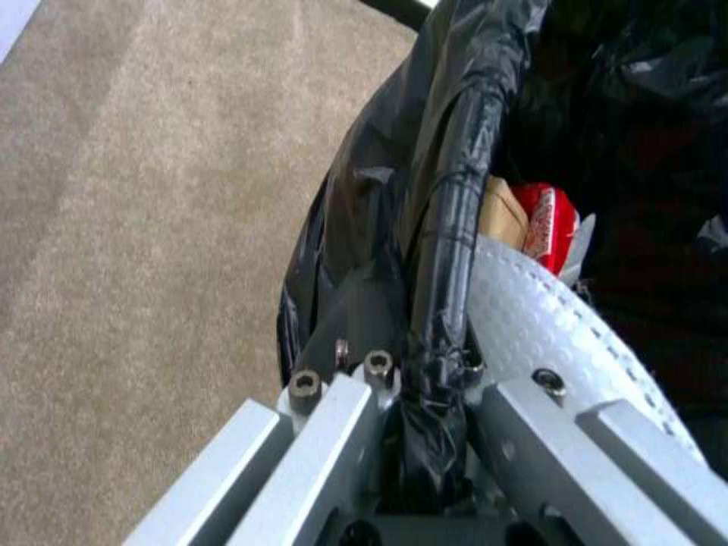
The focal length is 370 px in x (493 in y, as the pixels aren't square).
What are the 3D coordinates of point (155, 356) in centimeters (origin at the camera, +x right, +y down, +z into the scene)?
(-23.9, 7.2, 42.3)

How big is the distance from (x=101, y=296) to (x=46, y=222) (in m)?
0.094

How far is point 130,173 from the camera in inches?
19.18

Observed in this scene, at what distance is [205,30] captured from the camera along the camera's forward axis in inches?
24.66

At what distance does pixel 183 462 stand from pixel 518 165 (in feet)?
1.287

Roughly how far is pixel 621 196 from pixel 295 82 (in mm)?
577

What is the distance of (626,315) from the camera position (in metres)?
0.213

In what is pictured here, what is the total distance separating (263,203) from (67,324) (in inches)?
10.17

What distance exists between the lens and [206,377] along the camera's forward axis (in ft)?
1.435

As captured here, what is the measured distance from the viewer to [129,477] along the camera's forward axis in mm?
376

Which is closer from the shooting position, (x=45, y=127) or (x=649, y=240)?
(x=649, y=240)

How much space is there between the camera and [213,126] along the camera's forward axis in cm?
56.4

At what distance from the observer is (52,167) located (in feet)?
1.479

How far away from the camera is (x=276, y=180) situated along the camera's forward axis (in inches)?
22.56

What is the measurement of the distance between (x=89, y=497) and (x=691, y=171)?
0.505 meters

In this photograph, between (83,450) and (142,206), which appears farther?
(142,206)

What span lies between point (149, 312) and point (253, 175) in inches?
8.29

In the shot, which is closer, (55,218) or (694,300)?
(694,300)

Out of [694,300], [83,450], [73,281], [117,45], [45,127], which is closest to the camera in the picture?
[694,300]

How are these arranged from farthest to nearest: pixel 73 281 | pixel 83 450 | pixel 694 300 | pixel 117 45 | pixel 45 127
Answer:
pixel 117 45, pixel 45 127, pixel 73 281, pixel 83 450, pixel 694 300

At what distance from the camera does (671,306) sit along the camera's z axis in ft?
0.650

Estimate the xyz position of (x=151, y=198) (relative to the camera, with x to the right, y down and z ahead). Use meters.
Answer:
(-0.280, -0.073, 0.486)

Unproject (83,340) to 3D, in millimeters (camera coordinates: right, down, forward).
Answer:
(-306, 55, 402)
